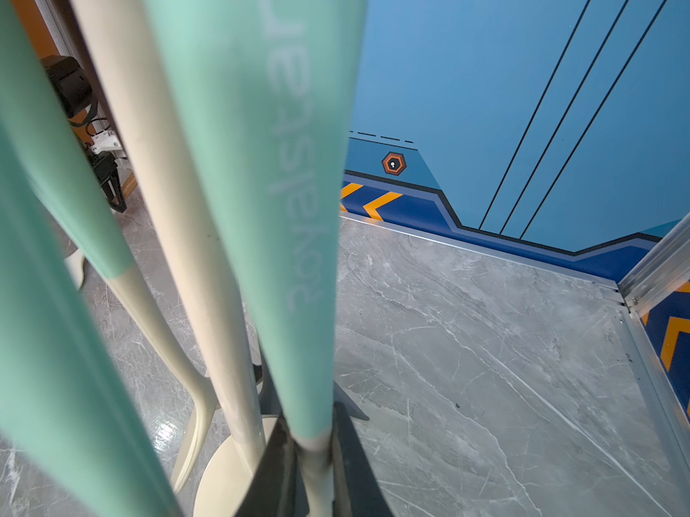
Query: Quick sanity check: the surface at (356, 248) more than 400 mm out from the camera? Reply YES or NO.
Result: YES
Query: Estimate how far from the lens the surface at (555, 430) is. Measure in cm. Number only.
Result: 37.7
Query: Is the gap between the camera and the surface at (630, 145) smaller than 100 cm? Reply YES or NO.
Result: YES
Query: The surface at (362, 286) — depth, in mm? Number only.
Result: 499
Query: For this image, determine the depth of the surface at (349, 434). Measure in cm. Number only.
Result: 8.0
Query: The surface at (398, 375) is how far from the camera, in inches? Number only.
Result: 15.7
